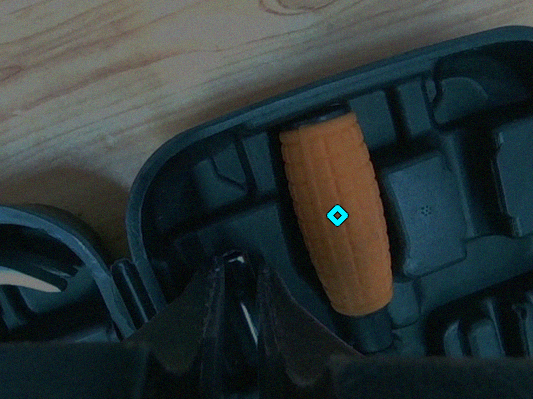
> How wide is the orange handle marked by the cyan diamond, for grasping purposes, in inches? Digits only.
1
